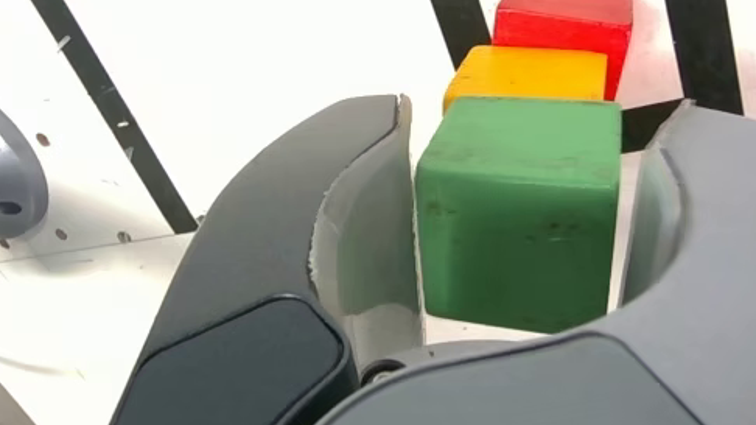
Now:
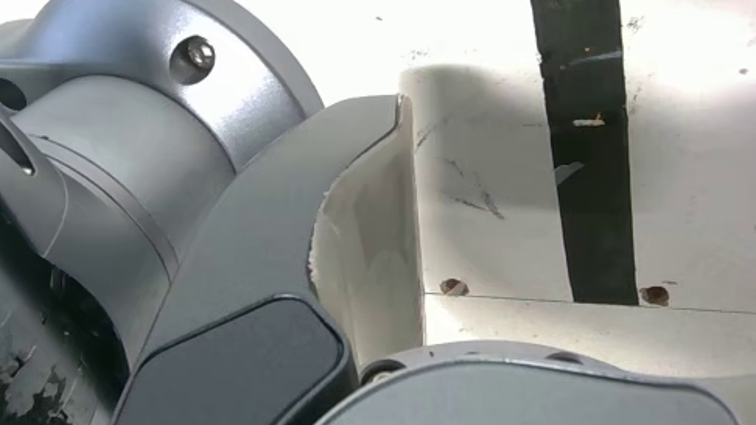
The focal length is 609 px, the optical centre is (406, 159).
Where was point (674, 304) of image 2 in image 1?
hidden
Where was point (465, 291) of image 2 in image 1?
[129, 240]
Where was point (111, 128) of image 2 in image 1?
out of view
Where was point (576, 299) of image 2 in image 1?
[175, 234]
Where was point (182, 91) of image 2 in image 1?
out of view
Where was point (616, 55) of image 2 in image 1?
[114, 89]
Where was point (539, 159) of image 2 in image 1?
[115, 149]
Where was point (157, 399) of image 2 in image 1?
on the gripper
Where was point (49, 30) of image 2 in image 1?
out of view
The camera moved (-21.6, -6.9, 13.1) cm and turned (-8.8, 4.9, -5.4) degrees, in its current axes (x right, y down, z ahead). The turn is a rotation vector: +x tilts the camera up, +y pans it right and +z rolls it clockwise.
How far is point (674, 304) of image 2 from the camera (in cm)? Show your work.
Match in image 1: hidden, so can't triangulate
Depth: about 18.9 cm
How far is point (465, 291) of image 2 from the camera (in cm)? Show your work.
Match in image 1: (129, 240)
Lens distortion: small
With the camera's turn undone = (129, 240) rotated by (8.8, -4.9, 5.4) degrees = (63, 118)
Parallax in x = 63 - 465 = -402 px
Pixels from centre = 63 - 406 = -343 px
Depth = (focal length * move right - pixels from centre * move ahead) / parallax = (609 * (-21.6) - (-343) * 13.1) / (-402) = (-13154.4 - (-4493.3)) / (-402) = -8661.1 / (-402) = 21.5 cm
